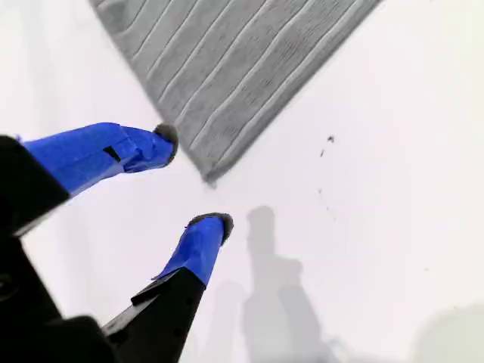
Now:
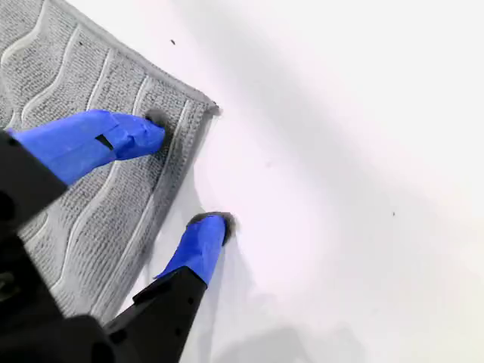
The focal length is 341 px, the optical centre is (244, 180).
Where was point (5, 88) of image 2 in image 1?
out of view
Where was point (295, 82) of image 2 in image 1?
out of view
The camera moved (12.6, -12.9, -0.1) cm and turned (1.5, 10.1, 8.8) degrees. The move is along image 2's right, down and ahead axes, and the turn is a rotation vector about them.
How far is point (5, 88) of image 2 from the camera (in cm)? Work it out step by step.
In image 1: out of view, so can't triangulate
Depth: about 15.5 cm
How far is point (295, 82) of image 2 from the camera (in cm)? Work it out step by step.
In image 1: out of view, so can't triangulate
Depth: about 13.5 cm
